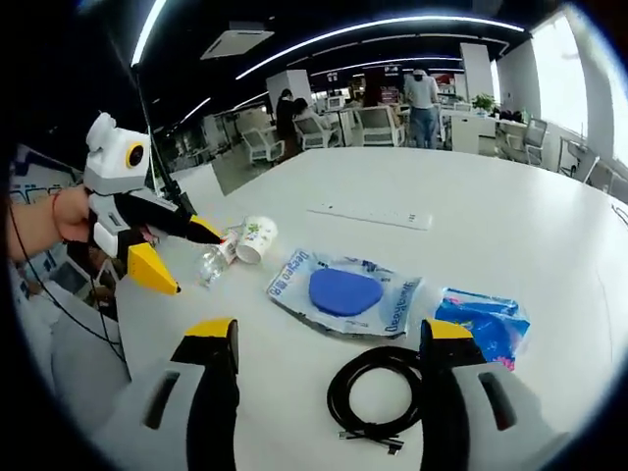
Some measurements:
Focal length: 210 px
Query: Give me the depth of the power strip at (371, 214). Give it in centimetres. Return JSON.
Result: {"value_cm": 44.6}
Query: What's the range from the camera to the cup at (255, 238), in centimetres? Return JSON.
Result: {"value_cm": 36.6}
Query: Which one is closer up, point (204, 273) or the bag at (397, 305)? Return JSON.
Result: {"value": "bag at (397, 305)"}
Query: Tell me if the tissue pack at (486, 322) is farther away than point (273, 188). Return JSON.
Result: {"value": false}
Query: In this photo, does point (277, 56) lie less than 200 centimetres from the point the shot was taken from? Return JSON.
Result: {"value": false}
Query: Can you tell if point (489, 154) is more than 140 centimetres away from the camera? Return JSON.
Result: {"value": true}
